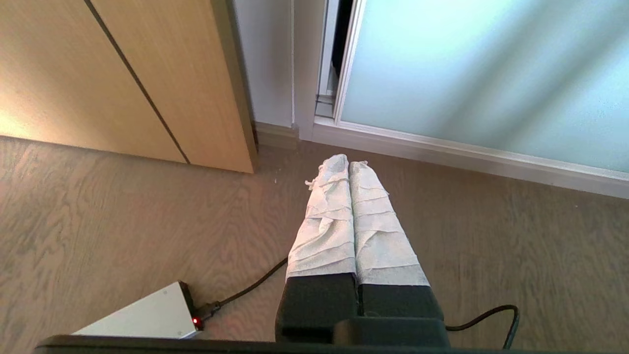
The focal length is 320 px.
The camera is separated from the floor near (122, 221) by 27.0 inches.
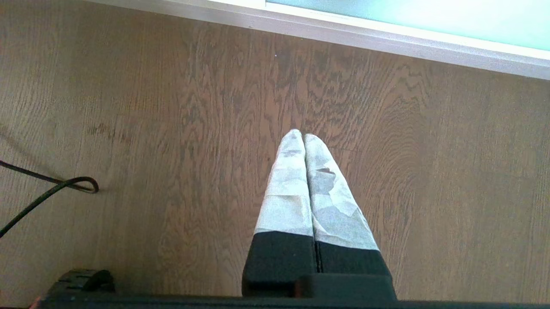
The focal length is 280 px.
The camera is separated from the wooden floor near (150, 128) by 22.2 inches.
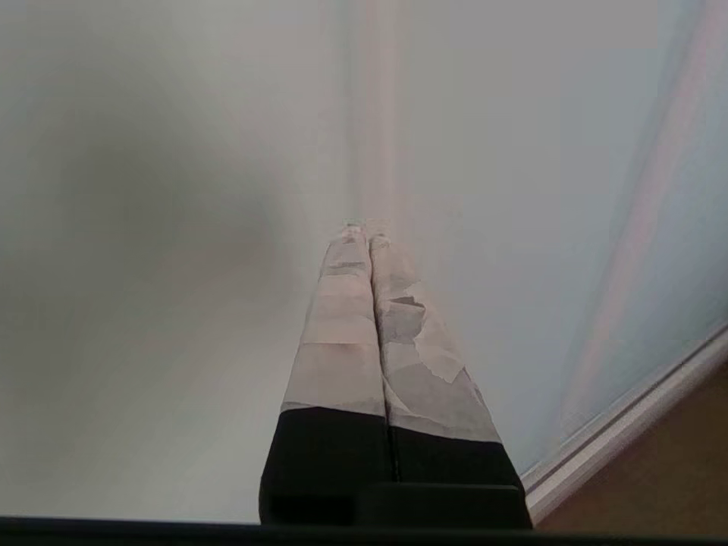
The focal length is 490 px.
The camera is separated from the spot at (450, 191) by 14.4 inches.
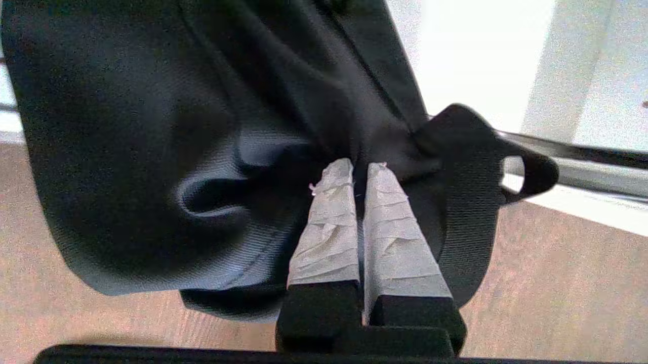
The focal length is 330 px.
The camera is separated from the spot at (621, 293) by 37.8 inches.
